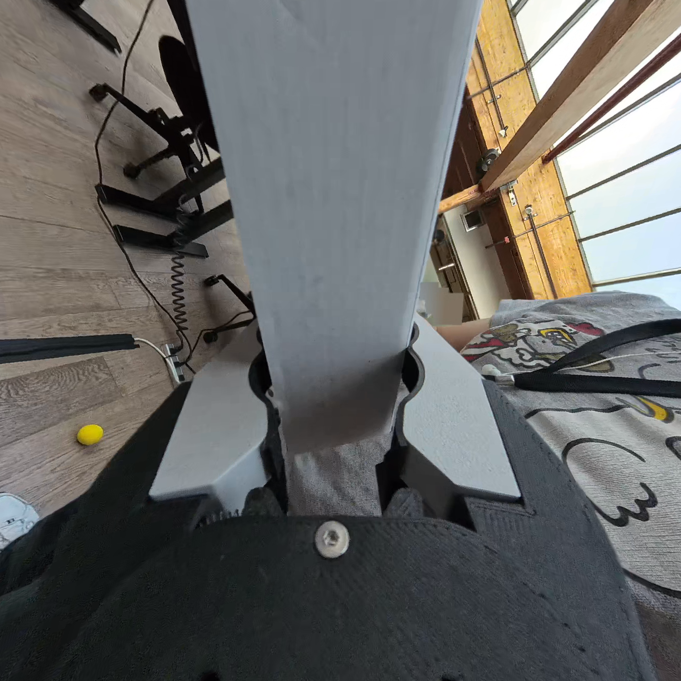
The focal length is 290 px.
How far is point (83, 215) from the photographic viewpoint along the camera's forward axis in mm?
1152

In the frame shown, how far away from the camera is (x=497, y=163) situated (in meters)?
4.192

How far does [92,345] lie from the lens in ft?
3.354

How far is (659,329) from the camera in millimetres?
282

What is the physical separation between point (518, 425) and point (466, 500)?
2.8cm

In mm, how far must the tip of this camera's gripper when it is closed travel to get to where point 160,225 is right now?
1771

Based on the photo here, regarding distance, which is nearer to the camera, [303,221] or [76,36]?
[303,221]

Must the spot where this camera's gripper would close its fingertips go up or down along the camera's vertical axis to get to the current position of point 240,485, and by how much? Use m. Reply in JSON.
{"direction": "down", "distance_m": 0.048}

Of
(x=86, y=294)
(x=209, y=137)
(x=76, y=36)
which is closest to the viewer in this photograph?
(x=86, y=294)

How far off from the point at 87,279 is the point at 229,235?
1.208 metres

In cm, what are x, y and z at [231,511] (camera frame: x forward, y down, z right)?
(6.8, 4.0, -2.6)

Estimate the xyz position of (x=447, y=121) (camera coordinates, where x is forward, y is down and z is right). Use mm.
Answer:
(62, -48, 23)

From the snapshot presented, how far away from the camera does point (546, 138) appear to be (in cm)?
345.0

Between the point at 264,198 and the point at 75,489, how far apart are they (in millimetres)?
1203

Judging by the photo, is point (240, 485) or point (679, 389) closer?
point (240, 485)

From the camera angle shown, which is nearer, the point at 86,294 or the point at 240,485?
the point at 240,485

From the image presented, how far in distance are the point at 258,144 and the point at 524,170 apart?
19.784 ft

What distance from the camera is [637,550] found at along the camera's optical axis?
0.606ft

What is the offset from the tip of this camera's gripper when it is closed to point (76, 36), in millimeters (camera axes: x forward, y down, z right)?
(1261, -1489, -1308)

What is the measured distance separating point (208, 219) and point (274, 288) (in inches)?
61.82

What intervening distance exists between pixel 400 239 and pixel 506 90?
679.6 centimetres

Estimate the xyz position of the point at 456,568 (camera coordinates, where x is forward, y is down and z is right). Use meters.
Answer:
(0.047, 0.037, 0.019)

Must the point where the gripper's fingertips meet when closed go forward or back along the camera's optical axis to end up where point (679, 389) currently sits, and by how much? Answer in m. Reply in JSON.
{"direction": "forward", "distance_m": 0.071}

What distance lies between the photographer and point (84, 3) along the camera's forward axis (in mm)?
1547

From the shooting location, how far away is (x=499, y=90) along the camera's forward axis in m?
4.740

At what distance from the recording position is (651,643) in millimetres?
161

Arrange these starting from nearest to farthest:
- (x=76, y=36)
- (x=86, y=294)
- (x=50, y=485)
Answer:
(x=50, y=485) < (x=86, y=294) < (x=76, y=36)
